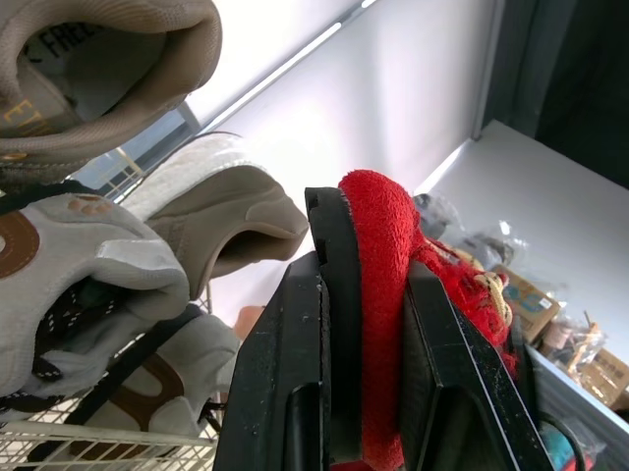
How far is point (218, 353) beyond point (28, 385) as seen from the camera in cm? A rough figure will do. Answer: Point (218, 353) sits 10 centimeters further back.
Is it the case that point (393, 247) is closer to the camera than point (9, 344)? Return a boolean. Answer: True
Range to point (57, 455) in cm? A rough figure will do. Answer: Roughly 19 centimeters.
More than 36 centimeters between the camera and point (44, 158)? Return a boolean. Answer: False
